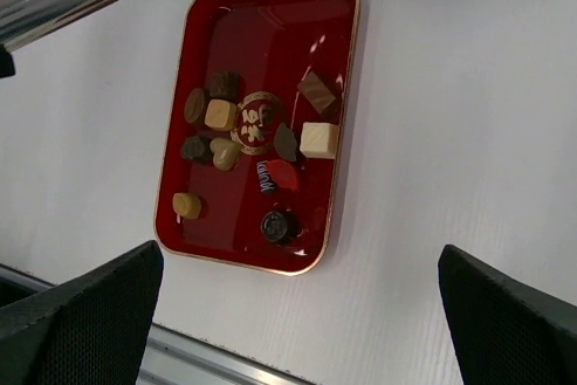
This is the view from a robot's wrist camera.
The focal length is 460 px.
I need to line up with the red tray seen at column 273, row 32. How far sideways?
left: 2.8 cm
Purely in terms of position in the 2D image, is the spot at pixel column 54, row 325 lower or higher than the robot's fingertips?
lower
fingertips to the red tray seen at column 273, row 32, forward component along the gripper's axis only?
28.7 cm
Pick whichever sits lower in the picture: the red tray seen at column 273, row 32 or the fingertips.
the fingertips
